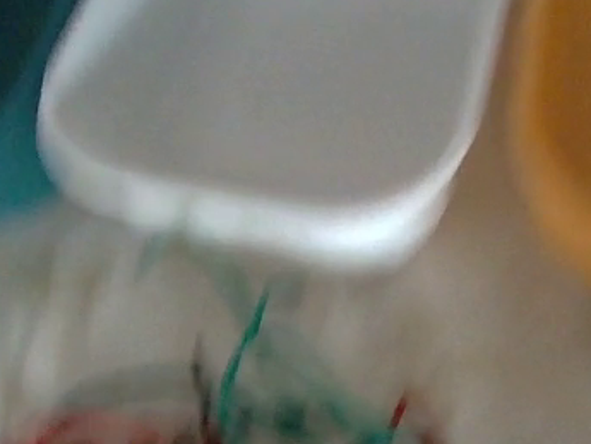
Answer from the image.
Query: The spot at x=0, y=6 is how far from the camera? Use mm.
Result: The depth is 398 millimetres.
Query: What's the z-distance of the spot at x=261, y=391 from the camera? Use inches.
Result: 10.3 inches, roughly.
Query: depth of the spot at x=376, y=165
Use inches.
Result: Roughly 11.6 inches from the viewpoint.
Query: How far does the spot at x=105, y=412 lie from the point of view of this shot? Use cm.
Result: I'd estimate 27.1 centimetres.
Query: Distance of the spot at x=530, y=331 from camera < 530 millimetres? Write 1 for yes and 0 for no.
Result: 1
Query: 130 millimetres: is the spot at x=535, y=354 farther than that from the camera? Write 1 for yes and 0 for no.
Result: 1
